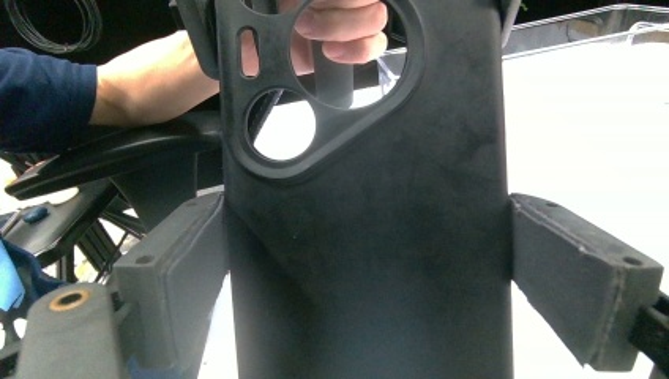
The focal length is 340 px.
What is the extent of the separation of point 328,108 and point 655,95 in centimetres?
36.2

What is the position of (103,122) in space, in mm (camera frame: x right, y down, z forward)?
(-267, -77, 395)

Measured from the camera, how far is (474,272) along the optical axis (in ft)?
0.270

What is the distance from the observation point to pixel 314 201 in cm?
8.6

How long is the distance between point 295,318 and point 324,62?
153mm

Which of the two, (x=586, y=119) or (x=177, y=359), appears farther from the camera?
(x=586, y=119)

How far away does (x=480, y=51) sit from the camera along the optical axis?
93 mm

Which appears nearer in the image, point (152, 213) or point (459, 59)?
point (459, 59)

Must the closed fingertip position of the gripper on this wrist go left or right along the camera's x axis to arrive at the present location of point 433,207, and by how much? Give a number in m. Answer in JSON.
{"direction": "right", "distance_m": 0.018}

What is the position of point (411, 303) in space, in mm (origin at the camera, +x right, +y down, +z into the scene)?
(19, 28, 82)

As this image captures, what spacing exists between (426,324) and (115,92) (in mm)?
424

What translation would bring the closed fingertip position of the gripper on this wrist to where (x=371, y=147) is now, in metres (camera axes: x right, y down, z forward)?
(0.002, -0.018, -0.018)

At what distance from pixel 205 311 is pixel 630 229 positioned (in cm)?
23.5

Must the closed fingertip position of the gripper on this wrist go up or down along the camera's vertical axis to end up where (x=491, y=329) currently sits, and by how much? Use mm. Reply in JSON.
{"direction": "down", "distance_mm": 28}

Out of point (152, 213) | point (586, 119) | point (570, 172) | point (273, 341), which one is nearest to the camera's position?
point (273, 341)

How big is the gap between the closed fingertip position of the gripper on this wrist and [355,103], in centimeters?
38.3

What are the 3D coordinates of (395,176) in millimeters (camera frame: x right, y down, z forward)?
(17, -4, 94)

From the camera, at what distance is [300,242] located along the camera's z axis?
0.284 feet

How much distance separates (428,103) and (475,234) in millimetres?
37

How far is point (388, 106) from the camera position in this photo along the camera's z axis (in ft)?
0.309

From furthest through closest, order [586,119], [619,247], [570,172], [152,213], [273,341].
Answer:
[152,213]
[586,119]
[570,172]
[273,341]
[619,247]

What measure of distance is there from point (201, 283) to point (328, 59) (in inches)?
6.07

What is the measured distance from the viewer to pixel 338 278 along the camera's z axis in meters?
0.082

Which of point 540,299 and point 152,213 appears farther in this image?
point 152,213

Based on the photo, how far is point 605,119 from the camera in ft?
1.008

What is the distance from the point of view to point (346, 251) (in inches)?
3.22

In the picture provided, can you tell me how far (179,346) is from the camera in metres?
0.066
